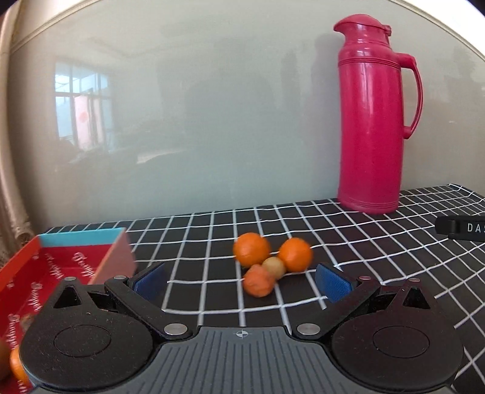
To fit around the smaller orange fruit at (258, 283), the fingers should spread 3 cm.
